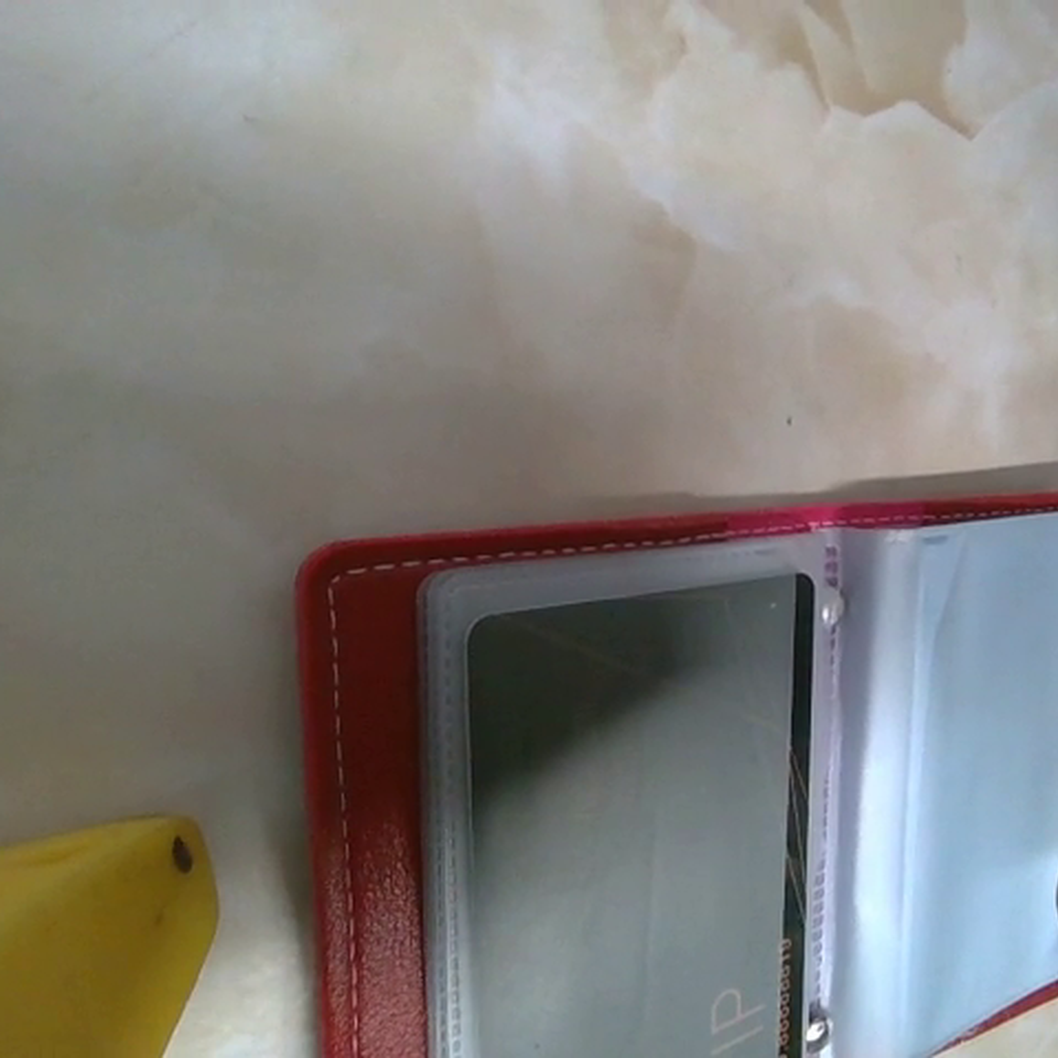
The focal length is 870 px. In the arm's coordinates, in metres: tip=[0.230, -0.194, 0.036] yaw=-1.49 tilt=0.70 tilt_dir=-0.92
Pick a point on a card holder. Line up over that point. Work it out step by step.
Card holder: at (378, 772)
Going straight down, the gripper lands at: (564, 808)
Error right in the image ≈ -0.021 m
Error up in the image ≈ 0.008 m
Image right, in the arm's axes = (cos(yaw), sin(yaw)) = (cos(-1.49), sin(-1.49)) = (0.081, -0.997)
Image up, in the arm's axes = (-sin(yaw), cos(yaw)) = (0.997, 0.081)
Move = error right × image right + error up × image up = -0.021 × (0.081, -0.997) + 0.008 × (0.997, 0.081) = (0.006, 0.022) m
Target = tip + move = (0.230, -0.194) + (0.006, 0.022) = (0.236, -0.172) m
Distance to move = √(0.006² + 0.022²) = 0.023 m
Lined up before the move (within 0.02 m)? 0.023 ≥ 0.02, so no
